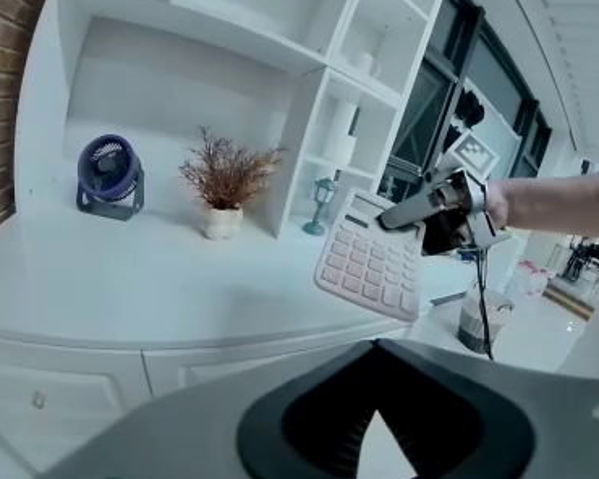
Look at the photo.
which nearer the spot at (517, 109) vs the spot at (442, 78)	the spot at (442, 78)
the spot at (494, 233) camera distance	0.26 m
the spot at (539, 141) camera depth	2.32 m
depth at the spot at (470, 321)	1.47 m
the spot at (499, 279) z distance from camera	1.95 m
